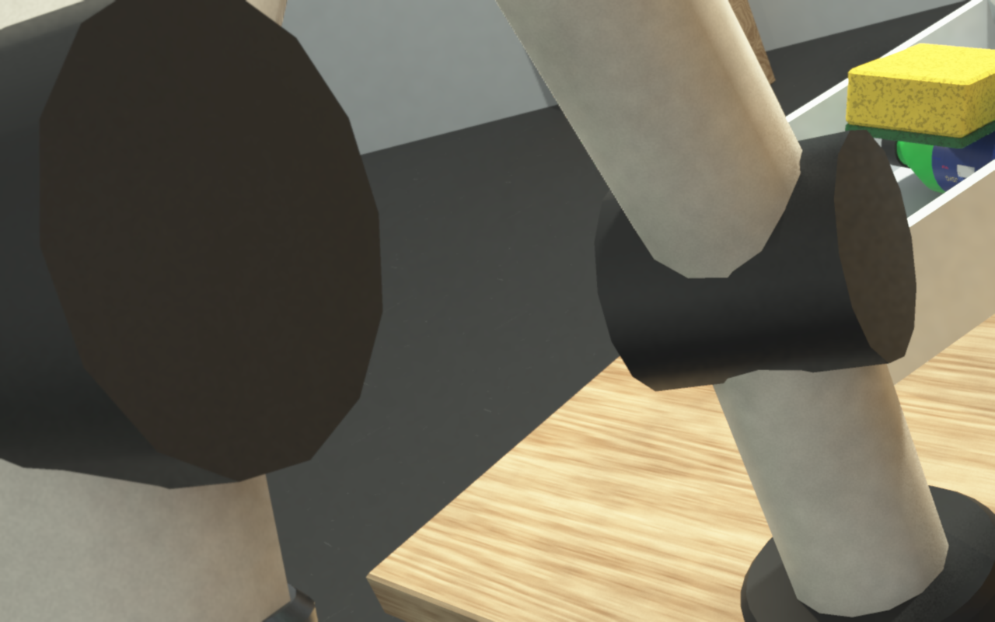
Input: Is pixel (253, 357) more than 0.16 metres from where the picture was taken?
Output: Yes.
Input: How far from the camera would you say the sponge near (925, 96) is?
Output: 0.867 metres.
Input: So how far away from us is pixel (405, 209) in this picture?
Output: 3.649 metres.
Input: What is the distance between the camera and pixel (43, 141)?
Output: 0.234 metres.
Input: how much further is pixel (295, 582) than pixel (759, 575) from the cam
Output: 1.701 metres.
